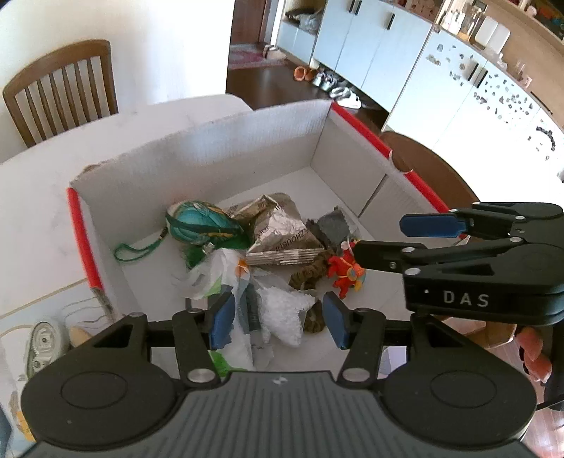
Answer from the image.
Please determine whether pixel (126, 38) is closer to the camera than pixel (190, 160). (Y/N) N.
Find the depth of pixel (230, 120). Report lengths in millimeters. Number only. 220
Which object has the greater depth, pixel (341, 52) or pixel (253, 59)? pixel (253, 59)
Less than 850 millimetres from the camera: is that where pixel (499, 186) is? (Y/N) N.
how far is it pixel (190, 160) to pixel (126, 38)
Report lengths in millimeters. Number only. 942
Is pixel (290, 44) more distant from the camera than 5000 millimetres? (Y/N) N.
